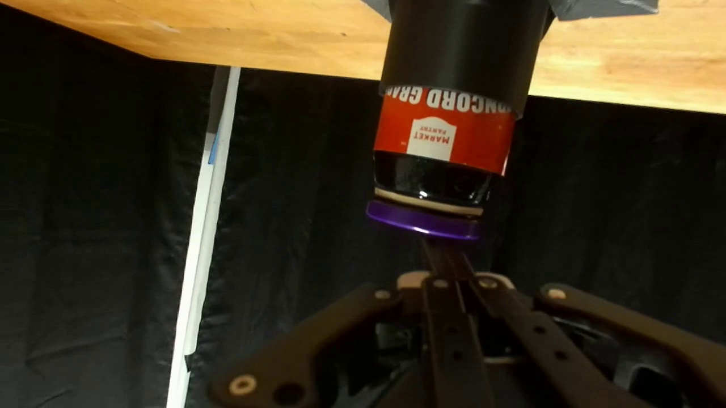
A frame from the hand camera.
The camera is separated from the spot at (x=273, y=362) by 92 millimetres.
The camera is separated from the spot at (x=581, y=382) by 77 millimetres.
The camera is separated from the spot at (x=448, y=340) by 92 millimetres.
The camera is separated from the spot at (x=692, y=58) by 275 millimetres.
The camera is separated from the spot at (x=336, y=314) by 110 millimetres.
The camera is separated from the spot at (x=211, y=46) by 527 millimetres.
